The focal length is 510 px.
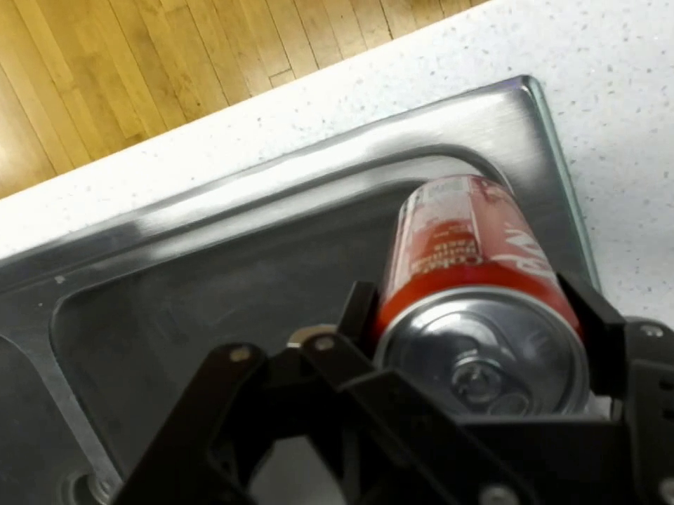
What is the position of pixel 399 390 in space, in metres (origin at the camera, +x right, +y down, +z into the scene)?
(0.011, 0.025, 0.093)

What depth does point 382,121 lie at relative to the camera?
301mm

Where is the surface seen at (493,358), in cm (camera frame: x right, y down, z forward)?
(4.0, 2.8, 13.0)

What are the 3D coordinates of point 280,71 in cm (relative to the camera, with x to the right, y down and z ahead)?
(-12.6, -40.9, 116.1)

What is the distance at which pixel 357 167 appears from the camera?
31.5 cm

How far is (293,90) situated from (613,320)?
23.7 cm

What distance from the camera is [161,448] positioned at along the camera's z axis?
9.0 centimetres

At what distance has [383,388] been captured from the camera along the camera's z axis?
3.69 inches

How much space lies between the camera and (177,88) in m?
1.231

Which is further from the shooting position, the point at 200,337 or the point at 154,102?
the point at 154,102

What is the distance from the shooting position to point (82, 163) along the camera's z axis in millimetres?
1358

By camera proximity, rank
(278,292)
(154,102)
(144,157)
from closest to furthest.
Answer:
(144,157) < (278,292) < (154,102)

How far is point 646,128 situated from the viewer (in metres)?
0.270

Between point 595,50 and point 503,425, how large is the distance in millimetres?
247

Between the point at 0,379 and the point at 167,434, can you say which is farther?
the point at 0,379

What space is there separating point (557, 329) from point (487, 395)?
25 mm

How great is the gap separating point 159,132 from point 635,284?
119.7 centimetres

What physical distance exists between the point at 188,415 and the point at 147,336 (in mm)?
454

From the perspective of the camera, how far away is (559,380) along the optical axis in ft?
0.426

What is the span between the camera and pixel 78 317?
437 millimetres

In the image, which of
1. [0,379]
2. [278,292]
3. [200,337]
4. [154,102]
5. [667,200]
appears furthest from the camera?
[154,102]

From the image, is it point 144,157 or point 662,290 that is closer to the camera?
point 662,290

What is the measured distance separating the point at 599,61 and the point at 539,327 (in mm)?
205
